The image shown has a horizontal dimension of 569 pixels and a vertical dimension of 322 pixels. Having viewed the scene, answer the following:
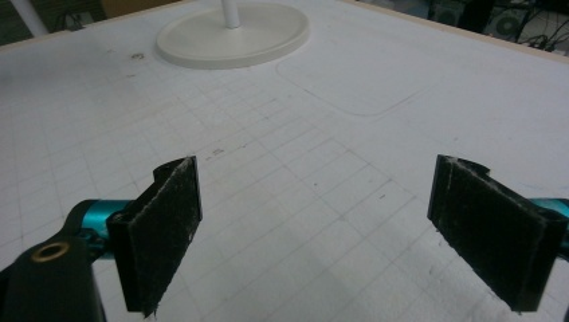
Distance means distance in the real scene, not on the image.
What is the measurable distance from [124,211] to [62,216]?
0.562 feet

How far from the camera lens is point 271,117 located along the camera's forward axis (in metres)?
0.260

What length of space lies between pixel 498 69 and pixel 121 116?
0.380m

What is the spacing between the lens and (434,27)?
0.387 metres

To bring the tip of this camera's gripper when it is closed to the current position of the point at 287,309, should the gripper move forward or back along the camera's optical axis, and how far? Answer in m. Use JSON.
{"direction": "forward", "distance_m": 0.031}

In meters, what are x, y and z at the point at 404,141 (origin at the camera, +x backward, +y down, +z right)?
(-0.226, -0.015, 0.093)

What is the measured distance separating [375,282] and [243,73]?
9.98 inches

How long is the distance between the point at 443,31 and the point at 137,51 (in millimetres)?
404

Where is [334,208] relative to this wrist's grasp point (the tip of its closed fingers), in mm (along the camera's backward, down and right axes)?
(-72, 24, 23)

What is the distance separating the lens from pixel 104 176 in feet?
0.718

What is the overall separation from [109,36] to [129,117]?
0.825 ft

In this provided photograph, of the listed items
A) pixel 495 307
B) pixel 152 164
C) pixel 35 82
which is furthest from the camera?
pixel 35 82

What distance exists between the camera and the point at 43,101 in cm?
30.8

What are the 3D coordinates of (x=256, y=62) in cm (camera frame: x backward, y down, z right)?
(-33.5, -11.3, -3.2)

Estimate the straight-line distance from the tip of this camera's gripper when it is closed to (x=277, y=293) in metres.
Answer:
0.073

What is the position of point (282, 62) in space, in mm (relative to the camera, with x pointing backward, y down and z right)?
(-338, -114, -3)

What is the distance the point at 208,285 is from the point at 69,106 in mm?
260

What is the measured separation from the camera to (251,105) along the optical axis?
0.907ft

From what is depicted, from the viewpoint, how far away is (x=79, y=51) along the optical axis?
0.402m

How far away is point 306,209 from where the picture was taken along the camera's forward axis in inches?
7.29

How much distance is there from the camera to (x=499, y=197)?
7.0 cm

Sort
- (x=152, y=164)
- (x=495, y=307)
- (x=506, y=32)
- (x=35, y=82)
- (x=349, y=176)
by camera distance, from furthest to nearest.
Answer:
(x=506, y=32) > (x=35, y=82) > (x=152, y=164) > (x=349, y=176) > (x=495, y=307)

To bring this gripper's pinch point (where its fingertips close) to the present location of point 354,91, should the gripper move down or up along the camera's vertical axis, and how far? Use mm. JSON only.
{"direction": "up", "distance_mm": 73}

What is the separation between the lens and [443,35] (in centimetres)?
36.6

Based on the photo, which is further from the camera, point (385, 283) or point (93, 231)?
point (385, 283)

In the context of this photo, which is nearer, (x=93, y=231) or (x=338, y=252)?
(x=93, y=231)

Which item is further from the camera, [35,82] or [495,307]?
[35,82]
